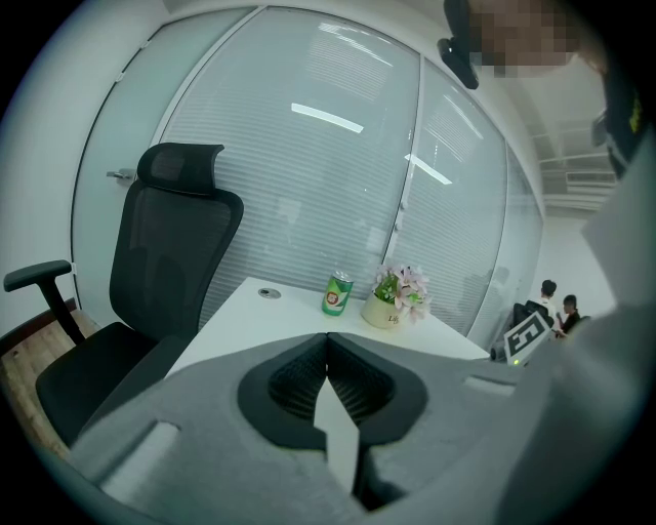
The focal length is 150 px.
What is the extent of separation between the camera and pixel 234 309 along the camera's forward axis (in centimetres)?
30.1

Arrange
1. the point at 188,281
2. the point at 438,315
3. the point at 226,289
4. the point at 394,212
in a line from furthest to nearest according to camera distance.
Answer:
1. the point at 438,315
2. the point at 394,212
3. the point at 226,289
4. the point at 188,281

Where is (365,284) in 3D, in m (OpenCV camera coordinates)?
(0.157, 0.107, 0.653)

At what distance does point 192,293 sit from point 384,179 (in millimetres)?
782

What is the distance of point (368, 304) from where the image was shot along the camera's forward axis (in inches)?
17.46

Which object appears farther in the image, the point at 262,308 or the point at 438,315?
the point at 438,315

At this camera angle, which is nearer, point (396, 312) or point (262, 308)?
point (262, 308)

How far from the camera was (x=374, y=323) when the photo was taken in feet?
1.35

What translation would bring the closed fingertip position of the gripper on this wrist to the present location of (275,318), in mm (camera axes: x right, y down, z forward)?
(-127, 77, 211)

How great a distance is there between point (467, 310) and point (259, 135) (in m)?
1.59

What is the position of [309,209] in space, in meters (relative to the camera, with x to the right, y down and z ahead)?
(-0.073, -0.185, 0.550)

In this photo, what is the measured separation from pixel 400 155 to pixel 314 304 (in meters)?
0.70

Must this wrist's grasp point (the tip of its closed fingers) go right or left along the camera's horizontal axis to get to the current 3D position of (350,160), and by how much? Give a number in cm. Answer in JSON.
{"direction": "right", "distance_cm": 7.4}

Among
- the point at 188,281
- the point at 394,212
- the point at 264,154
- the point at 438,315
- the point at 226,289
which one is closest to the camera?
the point at 188,281

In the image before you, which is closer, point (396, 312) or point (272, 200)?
point (396, 312)

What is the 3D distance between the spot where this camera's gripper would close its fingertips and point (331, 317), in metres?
0.31

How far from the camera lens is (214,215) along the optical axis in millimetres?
371

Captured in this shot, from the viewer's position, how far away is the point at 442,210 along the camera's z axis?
665mm

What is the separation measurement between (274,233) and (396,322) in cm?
50.3

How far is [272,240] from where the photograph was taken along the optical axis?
545 millimetres

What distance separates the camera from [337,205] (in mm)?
567

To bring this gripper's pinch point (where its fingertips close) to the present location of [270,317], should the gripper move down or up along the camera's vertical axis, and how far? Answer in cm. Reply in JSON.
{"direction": "down", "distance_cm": 7.4}

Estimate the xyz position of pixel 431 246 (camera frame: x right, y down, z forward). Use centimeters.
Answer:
(50.8, -6.6, 69.0)

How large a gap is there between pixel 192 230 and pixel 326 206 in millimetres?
447

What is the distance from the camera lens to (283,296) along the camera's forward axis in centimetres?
43.7

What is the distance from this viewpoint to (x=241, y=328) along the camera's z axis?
252 millimetres

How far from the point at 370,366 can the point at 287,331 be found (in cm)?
27.0
